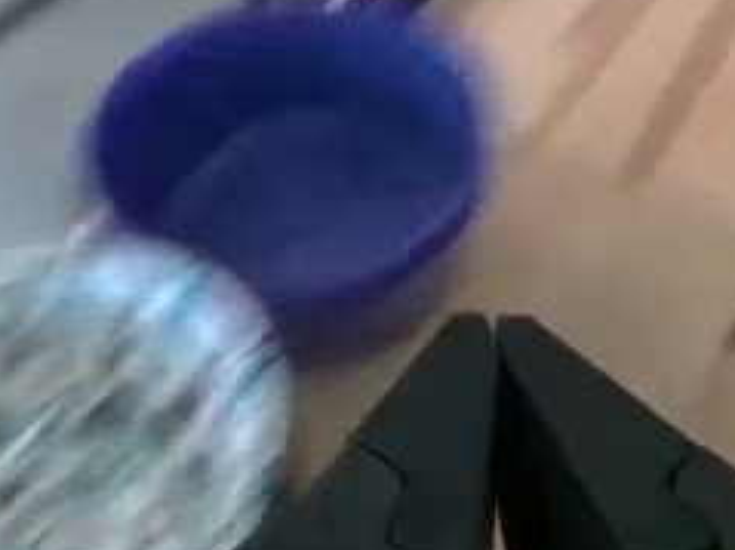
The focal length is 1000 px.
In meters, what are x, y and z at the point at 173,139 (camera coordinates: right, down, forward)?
(-0.062, -0.044, 0.322)

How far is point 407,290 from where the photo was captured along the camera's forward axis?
27.6 centimetres

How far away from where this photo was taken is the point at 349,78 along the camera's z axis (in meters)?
0.336

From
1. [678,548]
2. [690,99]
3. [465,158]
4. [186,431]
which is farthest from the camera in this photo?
[690,99]

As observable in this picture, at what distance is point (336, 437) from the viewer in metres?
0.282

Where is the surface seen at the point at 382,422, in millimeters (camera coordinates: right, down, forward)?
(1, 11, 79)

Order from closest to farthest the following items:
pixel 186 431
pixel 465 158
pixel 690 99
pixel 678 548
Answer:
pixel 678 548, pixel 186 431, pixel 465 158, pixel 690 99

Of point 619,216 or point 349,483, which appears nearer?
point 349,483

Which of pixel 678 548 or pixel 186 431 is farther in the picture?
pixel 186 431

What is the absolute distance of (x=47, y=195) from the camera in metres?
1.628

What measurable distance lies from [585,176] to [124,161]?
0.495 ft

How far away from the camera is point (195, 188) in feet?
1.061

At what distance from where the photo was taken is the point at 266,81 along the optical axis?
33.1cm

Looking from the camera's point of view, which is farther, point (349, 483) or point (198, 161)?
point (198, 161)

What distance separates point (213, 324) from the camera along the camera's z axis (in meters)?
0.228

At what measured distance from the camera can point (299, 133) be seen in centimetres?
33.8

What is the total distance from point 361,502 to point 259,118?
0.281 meters

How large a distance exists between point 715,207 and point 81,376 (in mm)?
204

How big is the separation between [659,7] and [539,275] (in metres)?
0.205

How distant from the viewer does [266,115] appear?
33.7cm

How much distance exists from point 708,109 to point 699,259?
0.124 m

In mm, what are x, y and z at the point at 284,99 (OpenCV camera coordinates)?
(-28, -60, 337)
